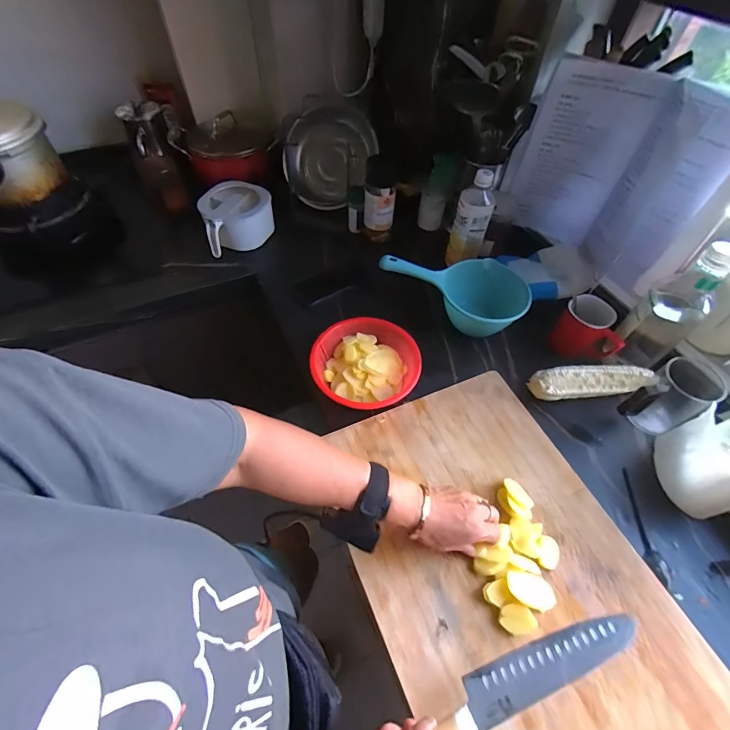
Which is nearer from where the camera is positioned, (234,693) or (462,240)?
(234,693)

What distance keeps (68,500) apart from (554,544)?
52.5 centimetres

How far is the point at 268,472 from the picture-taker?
0.363 m

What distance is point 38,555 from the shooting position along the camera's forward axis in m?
0.181

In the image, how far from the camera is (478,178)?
67.6cm

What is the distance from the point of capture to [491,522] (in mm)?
458

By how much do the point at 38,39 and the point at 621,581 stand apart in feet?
4.590

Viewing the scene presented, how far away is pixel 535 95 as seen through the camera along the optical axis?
0.730 meters

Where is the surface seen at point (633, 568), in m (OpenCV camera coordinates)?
(0.343, 0.261, 0.491)

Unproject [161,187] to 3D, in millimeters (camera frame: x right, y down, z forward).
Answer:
(-475, -414, 894)

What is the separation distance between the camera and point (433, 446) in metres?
0.579

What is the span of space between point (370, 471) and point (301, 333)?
404 millimetres

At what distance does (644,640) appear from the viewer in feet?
1.459

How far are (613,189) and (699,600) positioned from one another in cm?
67.1

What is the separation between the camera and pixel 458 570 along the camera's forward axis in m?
0.483

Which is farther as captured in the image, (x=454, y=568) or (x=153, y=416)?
(x=454, y=568)

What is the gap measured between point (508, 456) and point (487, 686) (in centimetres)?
27.8

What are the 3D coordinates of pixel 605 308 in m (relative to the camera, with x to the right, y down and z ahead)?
(0.403, -0.096, 0.643)

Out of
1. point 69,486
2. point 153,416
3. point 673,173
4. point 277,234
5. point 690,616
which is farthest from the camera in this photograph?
point 277,234

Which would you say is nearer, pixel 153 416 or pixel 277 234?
pixel 153 416

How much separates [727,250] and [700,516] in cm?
36.2

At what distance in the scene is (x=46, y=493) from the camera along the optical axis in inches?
7.57

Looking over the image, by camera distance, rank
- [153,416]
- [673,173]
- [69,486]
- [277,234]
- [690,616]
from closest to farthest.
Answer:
[69,486] < [153,416] < [690,616] < [673,173] < [277,234]
